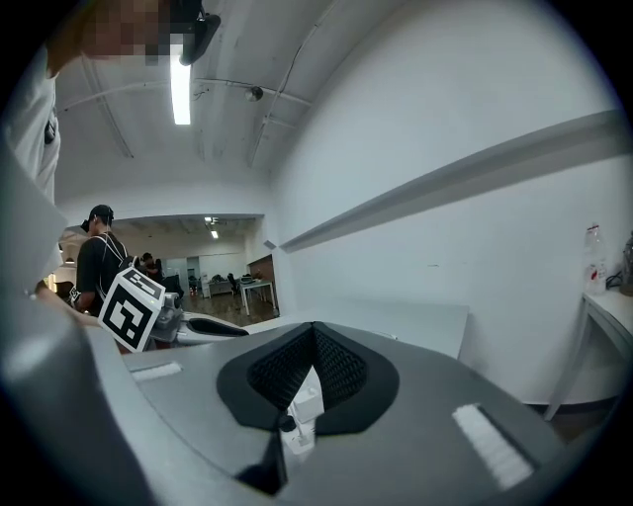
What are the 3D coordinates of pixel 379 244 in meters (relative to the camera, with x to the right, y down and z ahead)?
(0.492, -0.046, 1.128)

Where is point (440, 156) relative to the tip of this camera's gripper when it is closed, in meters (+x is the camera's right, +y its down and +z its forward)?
(0.636, -0.532, 0.448)

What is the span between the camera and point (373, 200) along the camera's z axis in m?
0.988

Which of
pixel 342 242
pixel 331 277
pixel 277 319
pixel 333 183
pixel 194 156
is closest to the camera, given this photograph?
pixel 277 319

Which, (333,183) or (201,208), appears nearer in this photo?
(333,183)

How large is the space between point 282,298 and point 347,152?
2549 mm

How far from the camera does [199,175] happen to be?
6.951 feet

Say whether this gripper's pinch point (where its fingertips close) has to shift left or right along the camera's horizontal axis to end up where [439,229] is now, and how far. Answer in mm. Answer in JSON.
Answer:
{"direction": "right", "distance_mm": 738}

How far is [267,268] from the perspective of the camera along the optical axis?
4.099m

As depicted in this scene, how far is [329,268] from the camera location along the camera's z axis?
1.698 meters

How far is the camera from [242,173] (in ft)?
8.414

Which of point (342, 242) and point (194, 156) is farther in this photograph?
point (194, 156)

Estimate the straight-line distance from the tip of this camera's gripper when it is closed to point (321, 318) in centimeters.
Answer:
90.1

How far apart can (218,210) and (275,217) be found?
1044mm

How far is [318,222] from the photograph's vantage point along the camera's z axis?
154.0 cm

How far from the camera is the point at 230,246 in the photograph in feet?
17.561

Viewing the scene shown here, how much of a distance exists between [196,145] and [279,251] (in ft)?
8.292

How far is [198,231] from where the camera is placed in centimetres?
482.7

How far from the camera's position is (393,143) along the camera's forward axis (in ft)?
2.507

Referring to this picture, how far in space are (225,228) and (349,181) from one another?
526.2 cm

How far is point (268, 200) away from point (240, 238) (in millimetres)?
3487

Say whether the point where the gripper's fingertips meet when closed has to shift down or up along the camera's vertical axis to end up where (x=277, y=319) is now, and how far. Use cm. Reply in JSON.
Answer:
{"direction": "down", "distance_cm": 44.2}

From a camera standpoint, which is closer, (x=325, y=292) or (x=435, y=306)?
(x=435, y=306)

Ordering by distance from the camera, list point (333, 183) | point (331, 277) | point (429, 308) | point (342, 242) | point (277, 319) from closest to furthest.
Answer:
point (429, 308) → point (277, 319) → point (333, 183) → point (342, 242) → point (331, 277)

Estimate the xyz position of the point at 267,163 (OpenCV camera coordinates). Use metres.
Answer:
(-0.988, -1.735, 2.651)

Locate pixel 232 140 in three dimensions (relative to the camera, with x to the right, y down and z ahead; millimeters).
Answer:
(-1448, -1889, 2023)

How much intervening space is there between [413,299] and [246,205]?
112.21 inches
